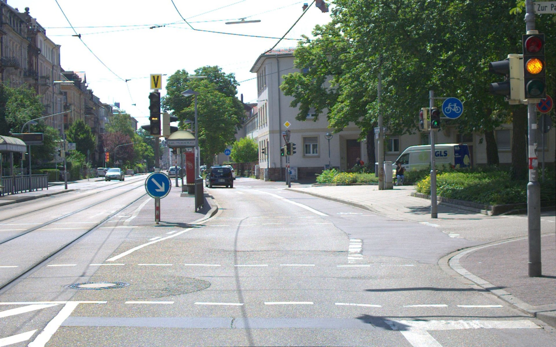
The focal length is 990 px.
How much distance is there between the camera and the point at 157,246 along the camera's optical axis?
1934 centimetres

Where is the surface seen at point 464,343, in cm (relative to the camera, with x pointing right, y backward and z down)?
(166, -875, 152)

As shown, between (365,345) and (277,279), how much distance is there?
16.4 ft

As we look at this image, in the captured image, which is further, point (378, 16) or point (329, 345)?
point (378, 16)

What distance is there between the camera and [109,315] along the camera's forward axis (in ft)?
33.1

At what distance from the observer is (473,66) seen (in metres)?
30.6

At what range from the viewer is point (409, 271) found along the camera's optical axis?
14.6 meters

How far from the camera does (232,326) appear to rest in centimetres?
928

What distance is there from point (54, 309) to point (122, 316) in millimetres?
916

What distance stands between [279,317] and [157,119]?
15700 mm

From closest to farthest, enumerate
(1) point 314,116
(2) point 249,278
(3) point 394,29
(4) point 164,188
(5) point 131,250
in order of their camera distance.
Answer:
(2) point 249,278 < (5) point 131,250 < (4) point 164,188 < (3) point 394,29 < (1) point 314,116

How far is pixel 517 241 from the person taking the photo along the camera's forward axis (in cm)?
1997

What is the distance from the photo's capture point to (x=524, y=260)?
1585 cm

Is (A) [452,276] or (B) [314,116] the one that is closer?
(A) [452,276]

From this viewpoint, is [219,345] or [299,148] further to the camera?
[299,148]

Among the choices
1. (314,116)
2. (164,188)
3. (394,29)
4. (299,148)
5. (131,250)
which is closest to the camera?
(131,250)

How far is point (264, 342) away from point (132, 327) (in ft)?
4.61

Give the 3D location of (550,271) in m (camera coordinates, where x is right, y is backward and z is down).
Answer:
(3.72, -13.46, 1.38)

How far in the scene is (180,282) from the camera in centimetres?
1301

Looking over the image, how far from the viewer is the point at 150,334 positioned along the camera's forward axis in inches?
347

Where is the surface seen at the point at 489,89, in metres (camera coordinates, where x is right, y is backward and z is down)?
(7.26, -33.79, -2.72)

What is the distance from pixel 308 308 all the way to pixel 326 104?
203 ft

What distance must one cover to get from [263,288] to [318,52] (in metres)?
61.2
